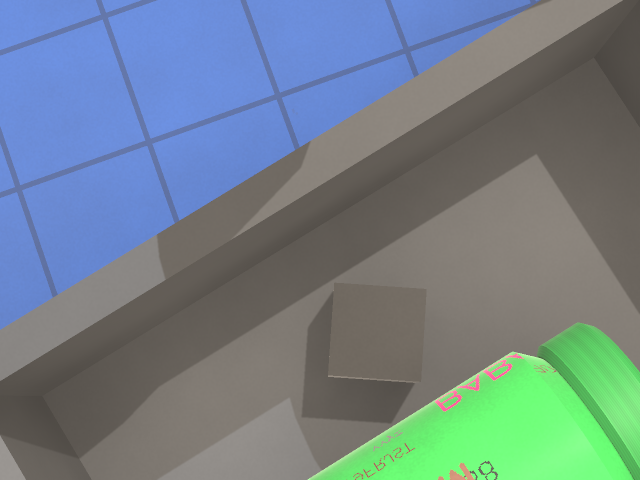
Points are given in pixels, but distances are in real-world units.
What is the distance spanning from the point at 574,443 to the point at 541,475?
11 millimetres

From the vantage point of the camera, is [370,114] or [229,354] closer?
[370,114]

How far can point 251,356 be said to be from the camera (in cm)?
38.2

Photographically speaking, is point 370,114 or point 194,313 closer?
point 370,114

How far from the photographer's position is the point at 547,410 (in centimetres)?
32.4

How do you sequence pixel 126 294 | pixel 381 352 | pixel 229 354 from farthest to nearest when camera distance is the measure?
pixel 229 354
pixel 381 352
pixel 126 294

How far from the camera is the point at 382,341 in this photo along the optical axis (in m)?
0.359

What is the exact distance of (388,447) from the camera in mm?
335

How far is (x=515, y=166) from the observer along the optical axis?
388 mm

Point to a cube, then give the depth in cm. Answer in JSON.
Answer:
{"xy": [377, 332], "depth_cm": 35.9}

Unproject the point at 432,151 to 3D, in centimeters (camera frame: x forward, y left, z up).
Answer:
(37.7, -3.1, 2.4)

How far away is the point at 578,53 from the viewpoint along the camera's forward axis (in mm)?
363

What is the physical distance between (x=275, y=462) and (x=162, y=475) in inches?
1.22

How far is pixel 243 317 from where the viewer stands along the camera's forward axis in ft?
1.258

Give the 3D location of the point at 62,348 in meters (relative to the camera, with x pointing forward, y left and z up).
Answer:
(0.319, 0.059, -0.025)

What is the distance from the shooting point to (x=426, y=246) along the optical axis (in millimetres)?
385

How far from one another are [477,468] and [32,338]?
10.6cm

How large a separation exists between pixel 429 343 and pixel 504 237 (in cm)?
3.6
